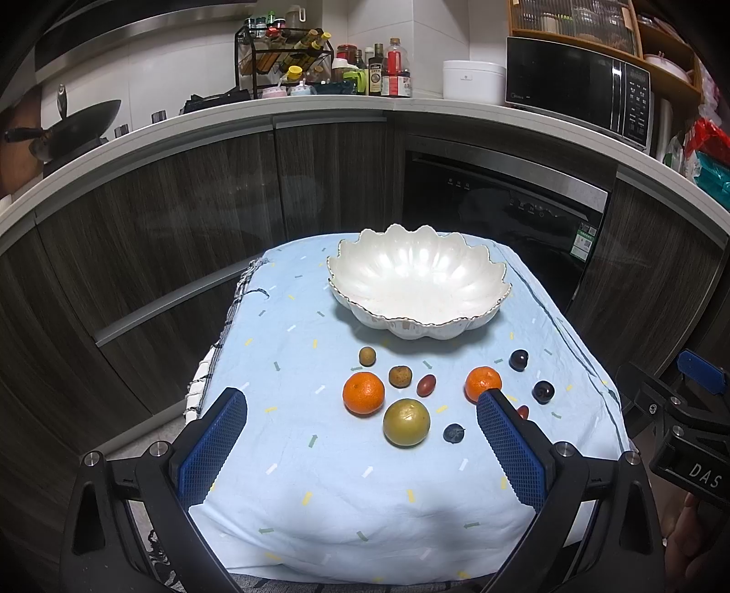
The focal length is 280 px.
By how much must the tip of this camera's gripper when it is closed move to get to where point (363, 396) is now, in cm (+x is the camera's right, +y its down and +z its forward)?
(0.5, 5.4, 15.0)

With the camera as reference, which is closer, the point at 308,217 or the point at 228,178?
the point at 228,178

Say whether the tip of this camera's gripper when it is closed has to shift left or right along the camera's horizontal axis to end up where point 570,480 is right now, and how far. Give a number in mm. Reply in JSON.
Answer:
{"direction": "right", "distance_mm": 58}

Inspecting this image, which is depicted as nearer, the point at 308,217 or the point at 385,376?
the point at 385,376

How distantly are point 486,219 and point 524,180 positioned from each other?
16.1 centimetres

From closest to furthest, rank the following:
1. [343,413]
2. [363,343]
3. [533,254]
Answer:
1. [343,413]
2. [363,343]
3. [533,254]

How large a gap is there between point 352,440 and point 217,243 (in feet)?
1.793

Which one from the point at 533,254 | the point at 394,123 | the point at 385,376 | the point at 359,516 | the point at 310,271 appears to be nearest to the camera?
the point at 359,516

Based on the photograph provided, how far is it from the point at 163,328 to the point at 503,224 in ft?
2.979

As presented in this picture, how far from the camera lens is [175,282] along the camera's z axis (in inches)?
22.17

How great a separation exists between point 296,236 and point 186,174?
34.8 cm

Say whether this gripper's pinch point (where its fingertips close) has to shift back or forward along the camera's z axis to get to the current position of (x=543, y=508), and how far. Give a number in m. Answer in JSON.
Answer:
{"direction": "back", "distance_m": 0.087}

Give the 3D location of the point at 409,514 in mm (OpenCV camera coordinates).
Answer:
(48, 189, 206)

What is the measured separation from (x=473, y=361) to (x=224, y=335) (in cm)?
36.3

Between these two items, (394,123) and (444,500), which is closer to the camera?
(444,500)

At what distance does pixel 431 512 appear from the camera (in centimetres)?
20.5

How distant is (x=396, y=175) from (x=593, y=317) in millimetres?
710

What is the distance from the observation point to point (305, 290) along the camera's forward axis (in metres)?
0.480

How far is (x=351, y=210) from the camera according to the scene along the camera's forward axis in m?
0.806

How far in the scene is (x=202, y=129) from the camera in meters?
0.422

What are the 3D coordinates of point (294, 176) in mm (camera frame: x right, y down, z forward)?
(-161, -337, 628)

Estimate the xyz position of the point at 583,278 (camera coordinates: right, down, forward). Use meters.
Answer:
(0.524, -0.078, 0.493)

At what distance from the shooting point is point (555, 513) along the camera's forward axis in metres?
0.040

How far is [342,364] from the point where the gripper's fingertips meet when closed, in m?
0.229

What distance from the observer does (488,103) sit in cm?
64.2

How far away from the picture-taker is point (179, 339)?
634 millimetres

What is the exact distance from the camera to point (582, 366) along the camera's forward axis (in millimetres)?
314
